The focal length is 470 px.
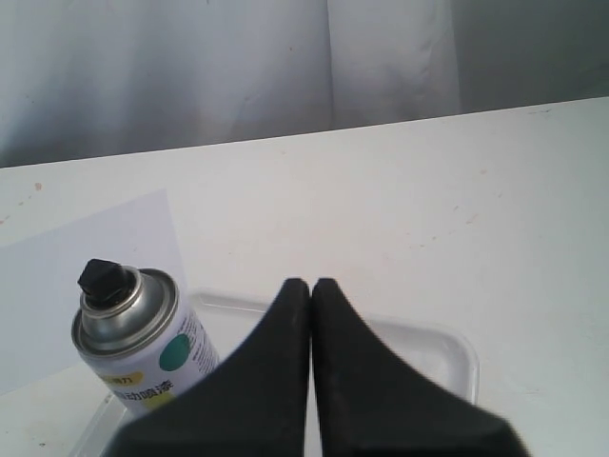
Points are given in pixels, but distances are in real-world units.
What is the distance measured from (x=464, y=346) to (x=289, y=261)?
6.81 inches

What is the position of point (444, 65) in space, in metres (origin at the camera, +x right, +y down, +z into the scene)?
(0.202, -0.205, 0.674)

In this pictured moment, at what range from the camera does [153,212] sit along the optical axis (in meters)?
0.536

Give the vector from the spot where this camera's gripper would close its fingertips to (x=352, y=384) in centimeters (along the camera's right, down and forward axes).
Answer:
(0.6, -0.8, -5.2)

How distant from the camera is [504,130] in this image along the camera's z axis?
0.552 m

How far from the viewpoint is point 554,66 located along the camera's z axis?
2.309 feet

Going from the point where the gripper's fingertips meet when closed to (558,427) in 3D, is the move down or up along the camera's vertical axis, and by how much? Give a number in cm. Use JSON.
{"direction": "down", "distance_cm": 10.5}

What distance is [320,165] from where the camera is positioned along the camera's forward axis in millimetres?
558

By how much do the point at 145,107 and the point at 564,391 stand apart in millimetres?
661

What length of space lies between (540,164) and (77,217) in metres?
0.518

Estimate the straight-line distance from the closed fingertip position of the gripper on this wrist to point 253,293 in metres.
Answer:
0.306

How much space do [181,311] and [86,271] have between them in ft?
0.172

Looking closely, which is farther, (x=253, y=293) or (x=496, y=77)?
(x=496, y=77)

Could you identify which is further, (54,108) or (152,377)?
(54,108)

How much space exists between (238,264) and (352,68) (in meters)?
0.358

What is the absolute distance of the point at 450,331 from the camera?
35.2cm

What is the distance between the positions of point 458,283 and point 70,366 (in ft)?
1.087

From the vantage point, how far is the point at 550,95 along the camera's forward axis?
731mm

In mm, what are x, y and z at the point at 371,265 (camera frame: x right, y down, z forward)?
(62, 51, 425)

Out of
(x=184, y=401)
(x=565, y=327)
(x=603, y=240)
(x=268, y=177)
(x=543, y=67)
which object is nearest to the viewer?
(x=184, y=401)

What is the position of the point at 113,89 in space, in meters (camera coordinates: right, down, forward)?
(-0.290, -0.182, 0.724)

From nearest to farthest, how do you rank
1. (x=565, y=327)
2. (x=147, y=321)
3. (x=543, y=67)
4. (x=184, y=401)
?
(x=184, y=401), (x=147, y=321), (x=565, y=327), (x=543, y=67)

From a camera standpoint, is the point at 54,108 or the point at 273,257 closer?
the point at 273,257

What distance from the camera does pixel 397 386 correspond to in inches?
2.67

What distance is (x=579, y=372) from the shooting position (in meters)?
0.324

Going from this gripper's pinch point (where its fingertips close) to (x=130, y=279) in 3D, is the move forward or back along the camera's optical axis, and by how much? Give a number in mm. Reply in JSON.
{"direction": "forward", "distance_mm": 123}

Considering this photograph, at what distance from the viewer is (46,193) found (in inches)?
23.72
